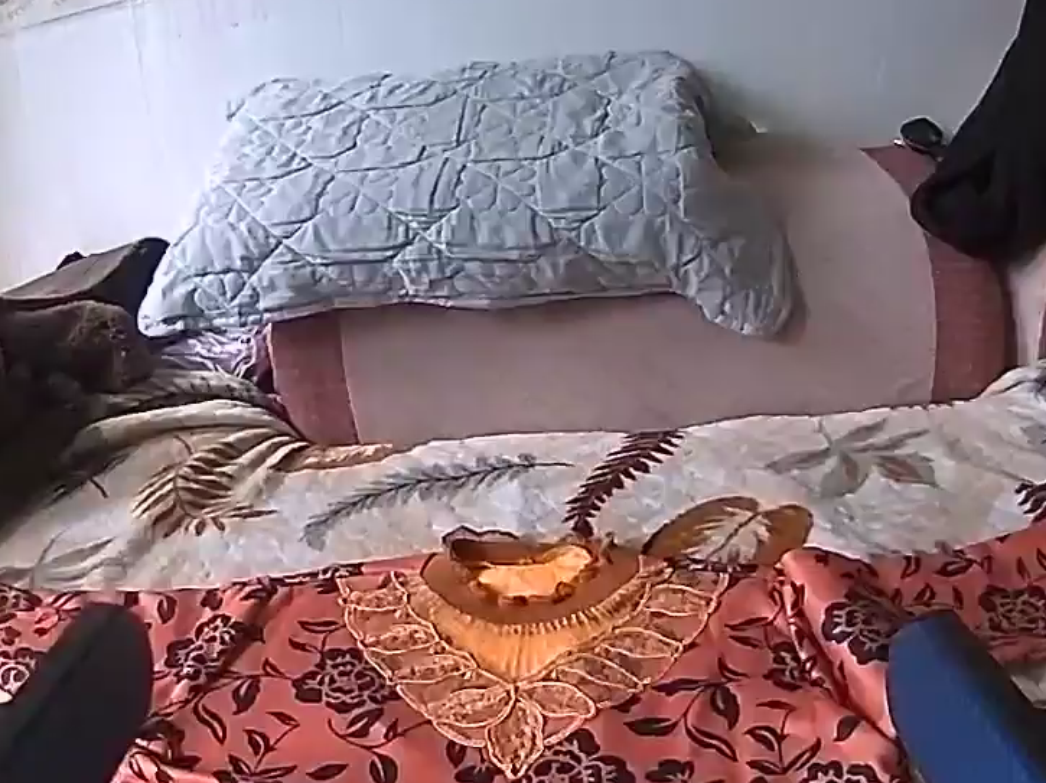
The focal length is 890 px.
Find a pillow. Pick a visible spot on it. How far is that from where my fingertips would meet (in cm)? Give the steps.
Where the fingertips would meet: pixel (520, 592), depth ≈ 12.9 cm
Pillow: pixel (468, 198), depth ≈ 81.6 cm
Forward = object depth - fingertip depth = 81.6 - 12.9 = 68.7 cm
Right of the fingertips ≈ -4.2 cm
Down from the fingertips ≈ -17.5 cm
Distance = √(forward² + right² + down²) = √(68.7² + (-4.2)² + (-17.5)²) = 71.0 cm
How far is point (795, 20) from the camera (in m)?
1.021
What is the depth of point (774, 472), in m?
0.758
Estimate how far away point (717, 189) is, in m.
0.826
